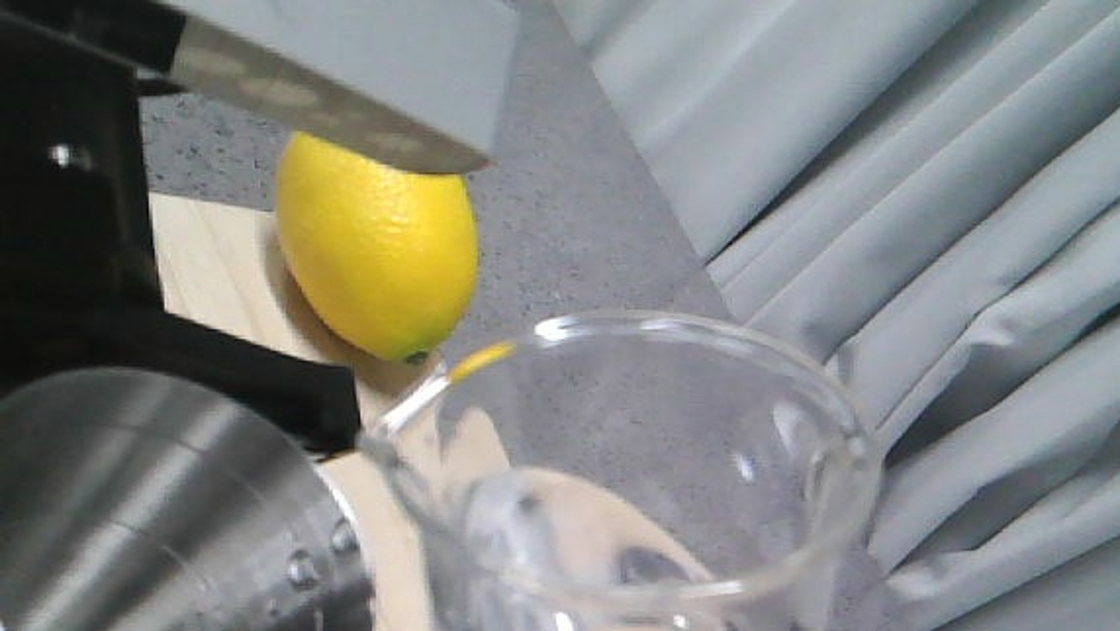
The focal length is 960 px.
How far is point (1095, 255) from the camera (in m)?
0.506
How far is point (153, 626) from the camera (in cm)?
11.3
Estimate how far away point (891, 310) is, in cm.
60.2
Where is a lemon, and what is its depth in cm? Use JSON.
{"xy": [376, 240], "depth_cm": 29.3}
